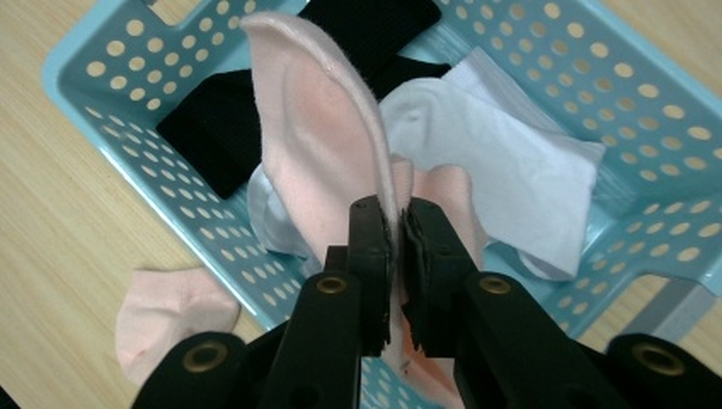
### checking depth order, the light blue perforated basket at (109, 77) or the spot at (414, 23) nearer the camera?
the light blue perforated basket at (109, 77)

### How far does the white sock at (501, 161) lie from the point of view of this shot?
8.6 inches

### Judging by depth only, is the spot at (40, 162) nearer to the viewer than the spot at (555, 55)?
no

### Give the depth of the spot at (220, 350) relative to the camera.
2.3 inches

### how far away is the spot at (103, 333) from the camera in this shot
9.9 inches

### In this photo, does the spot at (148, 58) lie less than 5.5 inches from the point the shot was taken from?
no

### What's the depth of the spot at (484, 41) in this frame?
9.3 inches

